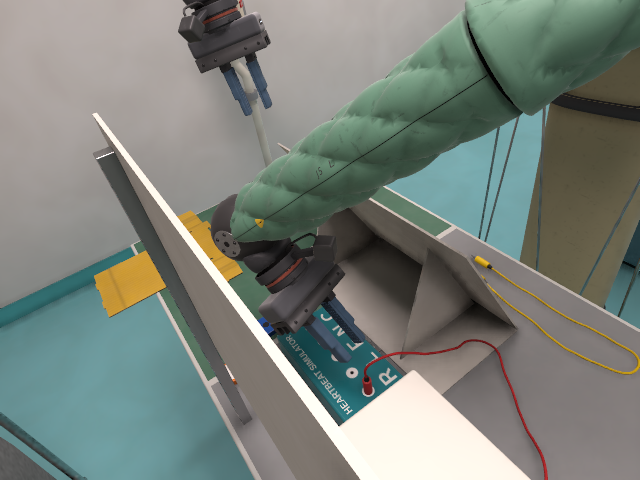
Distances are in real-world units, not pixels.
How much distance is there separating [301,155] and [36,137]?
192.8 centimetres

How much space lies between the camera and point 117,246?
2.30 meters

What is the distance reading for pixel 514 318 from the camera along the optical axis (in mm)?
713

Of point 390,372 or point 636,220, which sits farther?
point 636,220

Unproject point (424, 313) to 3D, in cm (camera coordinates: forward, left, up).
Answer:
(65.4, -16.2, -11.4)

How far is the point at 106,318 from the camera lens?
6.810ft

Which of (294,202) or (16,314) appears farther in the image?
(16,314)

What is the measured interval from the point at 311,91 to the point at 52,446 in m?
2.14

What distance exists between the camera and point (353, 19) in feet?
8.08

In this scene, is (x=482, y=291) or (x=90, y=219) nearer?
(x=482, y=291)

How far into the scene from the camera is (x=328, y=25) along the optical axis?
2391 millimetres

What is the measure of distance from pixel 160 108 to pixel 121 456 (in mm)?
1541

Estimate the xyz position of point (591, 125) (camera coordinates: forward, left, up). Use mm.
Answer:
(1030, -663, 279)

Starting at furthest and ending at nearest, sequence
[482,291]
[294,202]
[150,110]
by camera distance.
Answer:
[150,110] → [482,291] → [294,202]

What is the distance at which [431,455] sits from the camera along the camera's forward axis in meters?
0.41

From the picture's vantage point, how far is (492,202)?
7.575ft

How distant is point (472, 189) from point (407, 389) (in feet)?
7.09

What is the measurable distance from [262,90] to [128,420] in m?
1.49

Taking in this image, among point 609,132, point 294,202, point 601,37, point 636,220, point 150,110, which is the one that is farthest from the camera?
point 150,110

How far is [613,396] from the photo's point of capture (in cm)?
59.0

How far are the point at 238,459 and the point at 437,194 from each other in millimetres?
1713

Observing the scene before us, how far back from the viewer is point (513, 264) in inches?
31.71

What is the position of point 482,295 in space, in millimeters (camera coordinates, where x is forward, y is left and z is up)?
(628, -242, -83)
